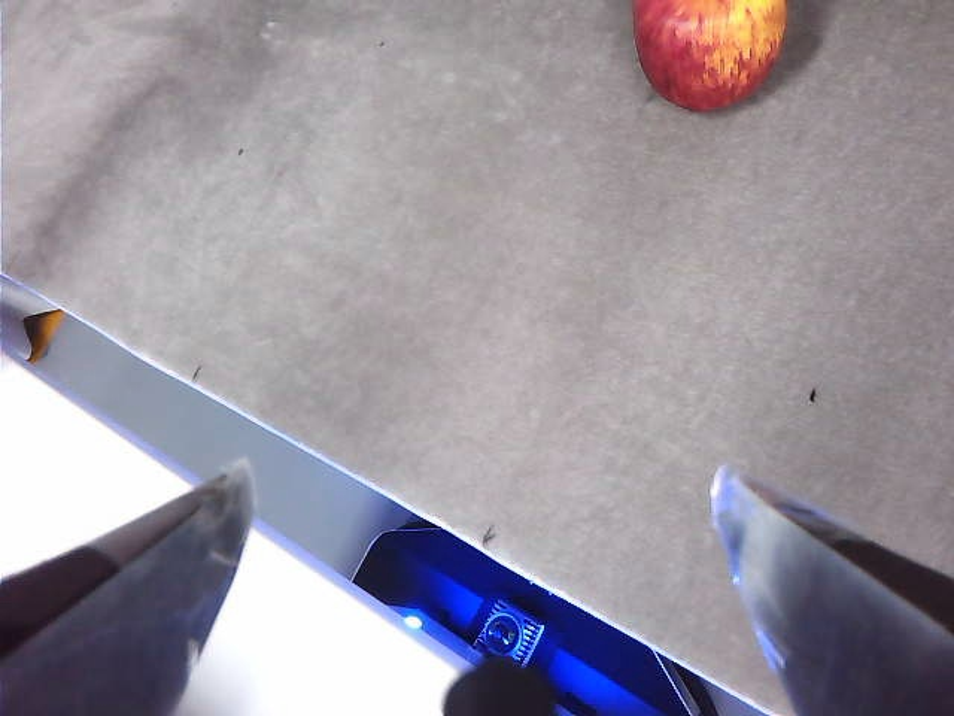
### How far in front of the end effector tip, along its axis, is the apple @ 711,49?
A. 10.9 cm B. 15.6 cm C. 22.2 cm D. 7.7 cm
C.

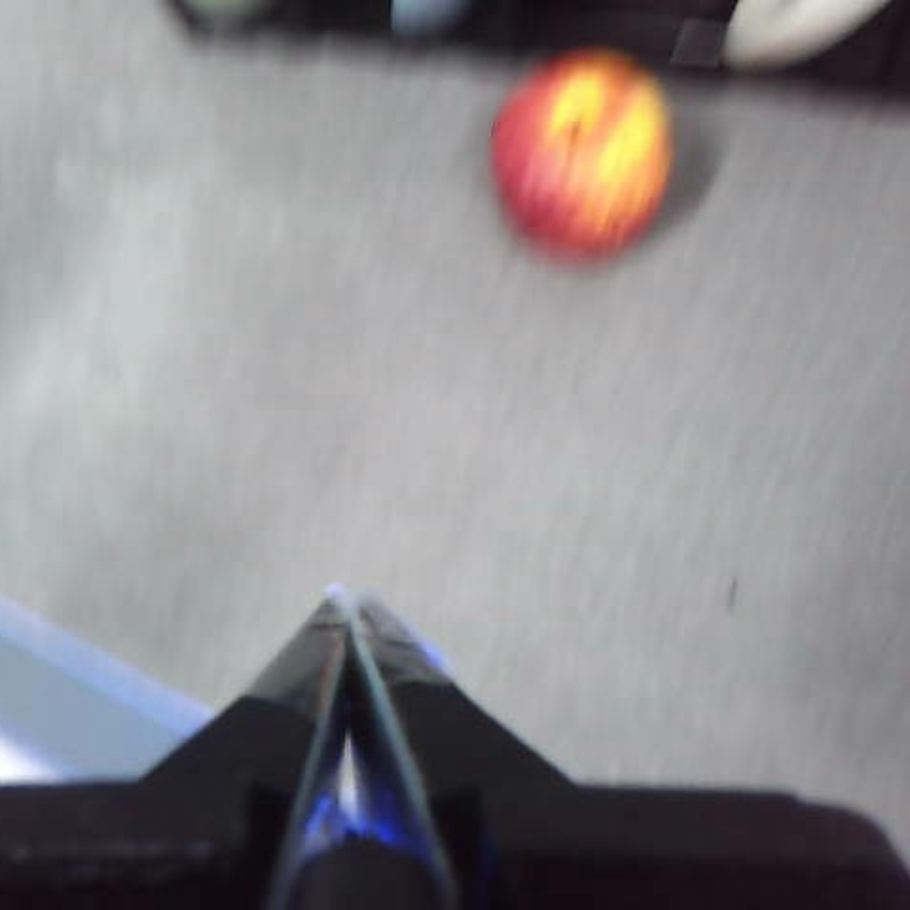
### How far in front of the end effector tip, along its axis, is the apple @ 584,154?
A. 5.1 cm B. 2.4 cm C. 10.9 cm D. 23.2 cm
D.

